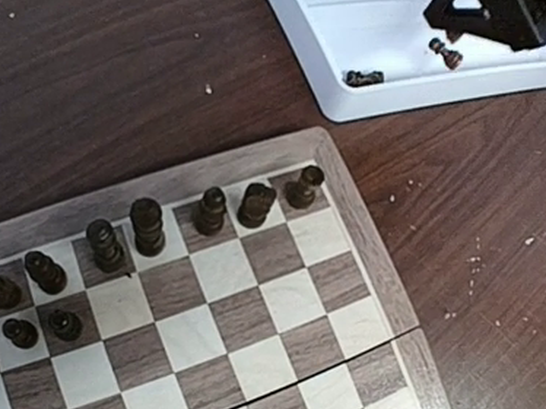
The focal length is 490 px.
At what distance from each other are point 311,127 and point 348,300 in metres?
0.115

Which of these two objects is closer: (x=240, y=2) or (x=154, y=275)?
(x=154, y=275)

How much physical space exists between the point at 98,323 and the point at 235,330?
0.247ft

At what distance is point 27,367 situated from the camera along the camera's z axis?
230 millimetres

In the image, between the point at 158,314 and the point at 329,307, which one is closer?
the point at 158,314

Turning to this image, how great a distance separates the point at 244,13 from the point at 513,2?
0.708 ft

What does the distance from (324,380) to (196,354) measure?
73 mm

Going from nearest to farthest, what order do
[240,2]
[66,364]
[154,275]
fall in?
[66,364], [154,275], [240,2]

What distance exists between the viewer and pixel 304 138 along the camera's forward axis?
0.317 m

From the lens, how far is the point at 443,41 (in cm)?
37.2

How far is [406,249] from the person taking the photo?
0.330 m

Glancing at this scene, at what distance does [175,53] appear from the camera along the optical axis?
1.160 feet

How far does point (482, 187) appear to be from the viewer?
36.4 centimetres

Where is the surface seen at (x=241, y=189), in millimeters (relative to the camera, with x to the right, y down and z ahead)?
(-19, -9, 294)

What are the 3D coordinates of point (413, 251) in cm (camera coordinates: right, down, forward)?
(9.8, 3.2, 33.0)

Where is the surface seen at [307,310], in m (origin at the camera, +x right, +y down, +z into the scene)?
(0.020, 0.060, 0.274)

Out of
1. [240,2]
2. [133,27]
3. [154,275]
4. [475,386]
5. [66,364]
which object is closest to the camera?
[66,364]

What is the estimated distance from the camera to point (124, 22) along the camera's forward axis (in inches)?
14.04

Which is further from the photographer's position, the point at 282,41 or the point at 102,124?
the point at 282,41

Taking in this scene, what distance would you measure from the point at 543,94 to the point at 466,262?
21.4 centimetres

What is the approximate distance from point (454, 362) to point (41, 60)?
14.43 inches

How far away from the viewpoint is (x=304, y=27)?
34.4 cm

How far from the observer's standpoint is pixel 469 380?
30.3cm
